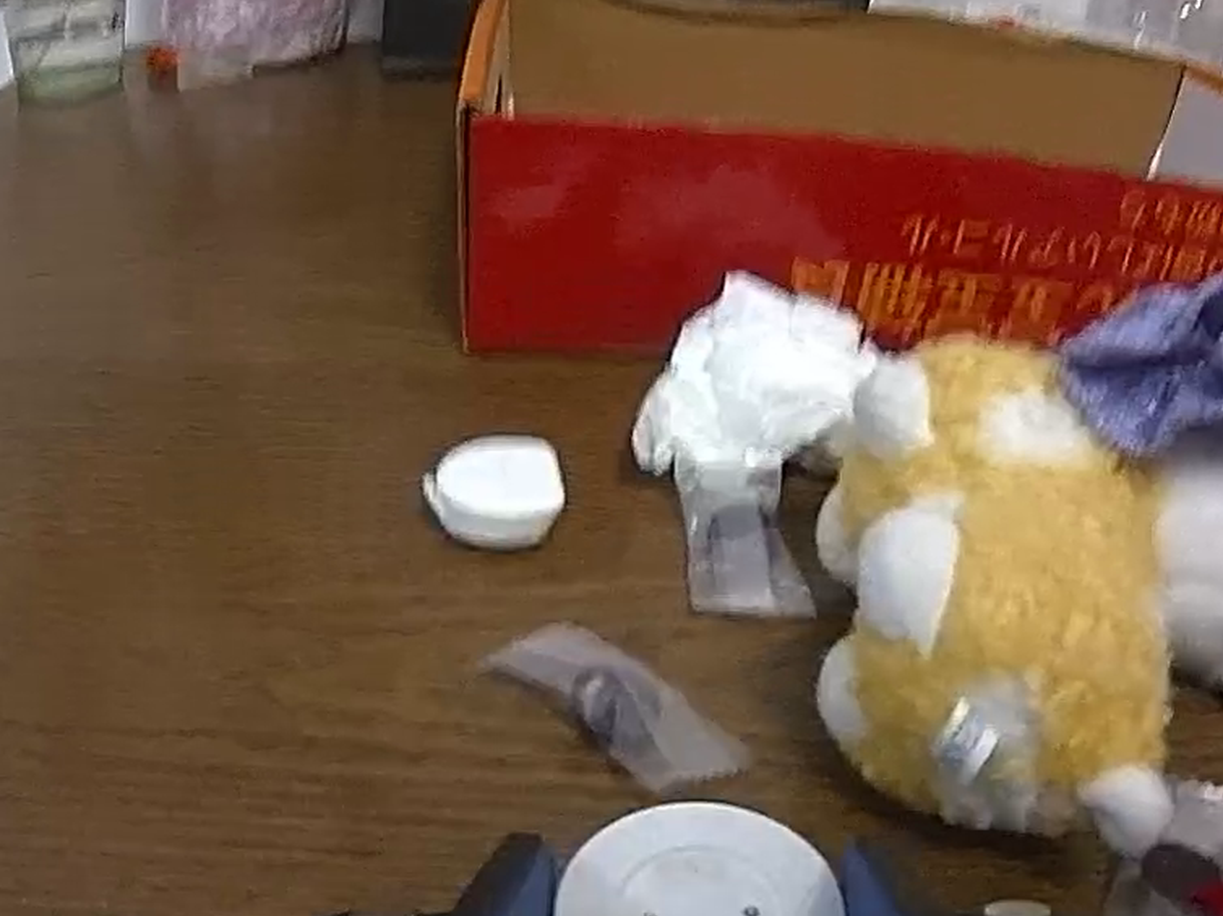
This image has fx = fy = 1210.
* **the small white cap located at (x=492, y=495) grip opening (cm):** 3
* **measured distance the white tissue located at (x=763, y=376) to the red cardboard box located at (x=925, y=172) (cm):** 8
* **range to the small white cap located at (x=492, y=495) (cm):** 26
* **the red cardboard box camera range (cm):** 31
